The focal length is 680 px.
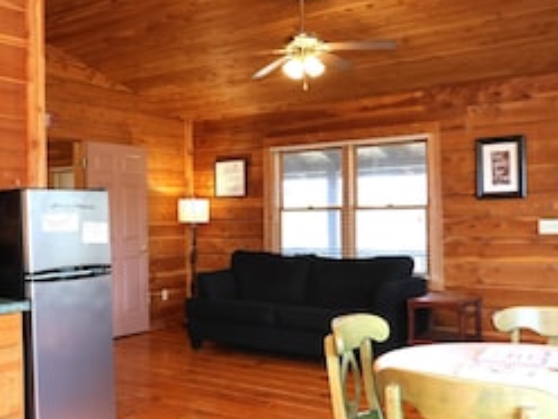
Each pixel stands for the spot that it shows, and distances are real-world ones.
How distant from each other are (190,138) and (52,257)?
5.16m

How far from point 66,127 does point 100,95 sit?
595 millimetres

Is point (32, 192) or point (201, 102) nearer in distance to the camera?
point (32, 192)

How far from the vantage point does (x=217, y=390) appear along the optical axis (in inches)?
193

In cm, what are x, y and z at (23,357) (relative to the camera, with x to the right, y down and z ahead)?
(-114, 66, 289)

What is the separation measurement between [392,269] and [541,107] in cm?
184

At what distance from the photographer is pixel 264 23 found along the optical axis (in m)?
5.63

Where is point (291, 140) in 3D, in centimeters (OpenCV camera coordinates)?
(8, -74, 748)

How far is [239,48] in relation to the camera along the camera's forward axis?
20.0 ft

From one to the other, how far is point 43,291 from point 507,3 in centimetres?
388

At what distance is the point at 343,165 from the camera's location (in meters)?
7.28

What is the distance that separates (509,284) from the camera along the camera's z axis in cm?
646

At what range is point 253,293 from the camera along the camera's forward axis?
266 inches

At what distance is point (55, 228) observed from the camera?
9.89ft

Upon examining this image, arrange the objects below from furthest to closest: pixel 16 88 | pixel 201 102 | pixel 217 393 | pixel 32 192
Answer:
1. pixel 201 102
2. pixel 217 393
3. pixel 16 88
4. pixel 32 192

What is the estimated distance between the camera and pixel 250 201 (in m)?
7.78

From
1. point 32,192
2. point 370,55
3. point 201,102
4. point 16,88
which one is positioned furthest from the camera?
point 201,102

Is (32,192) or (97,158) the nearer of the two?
(32,192)

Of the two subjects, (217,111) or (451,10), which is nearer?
(451,10)

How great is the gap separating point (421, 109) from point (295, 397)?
3.25 m

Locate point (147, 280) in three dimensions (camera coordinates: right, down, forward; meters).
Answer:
(-1.45, 0.77, 7.27)

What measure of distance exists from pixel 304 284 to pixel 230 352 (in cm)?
95

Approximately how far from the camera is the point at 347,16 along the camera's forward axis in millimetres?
5425
